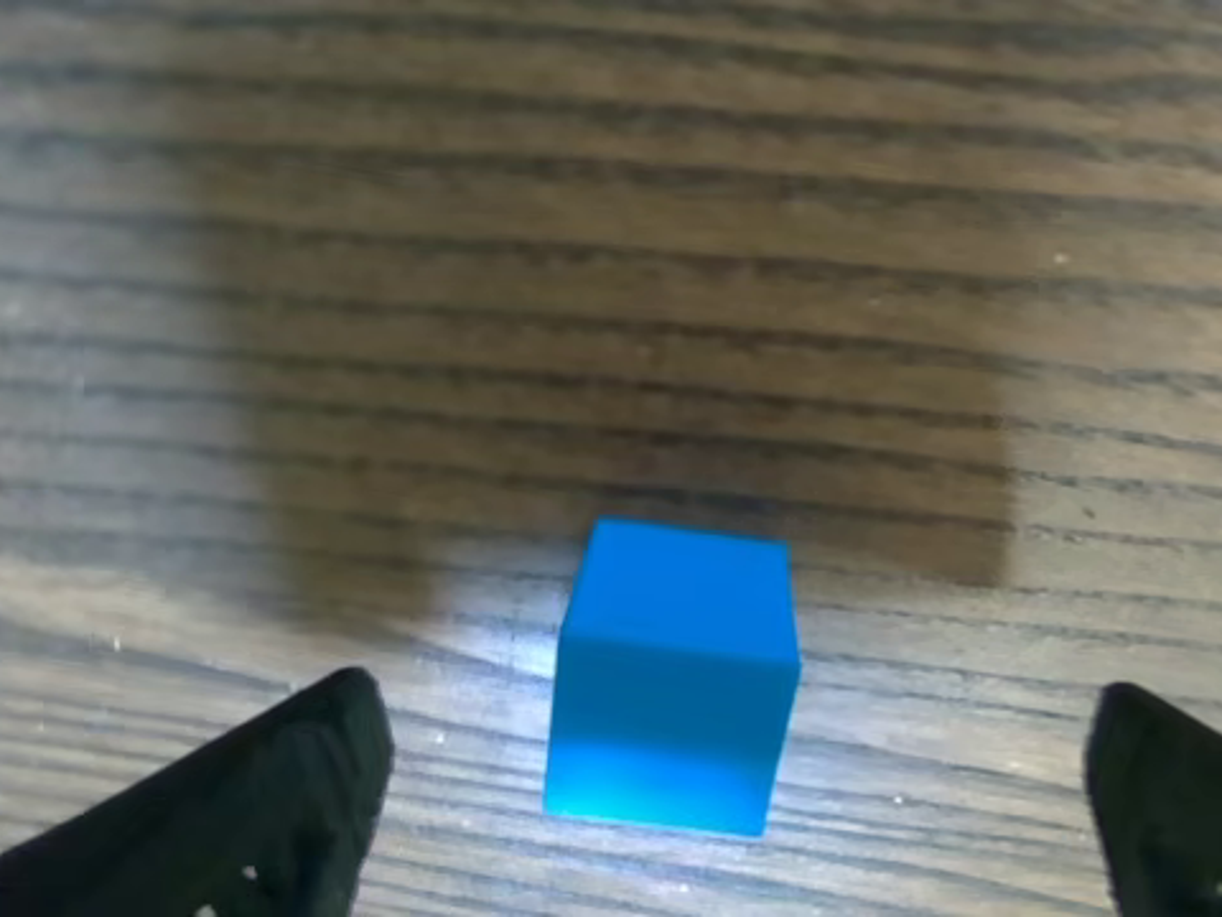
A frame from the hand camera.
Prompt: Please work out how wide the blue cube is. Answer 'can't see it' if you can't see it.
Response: About 2.6 cm

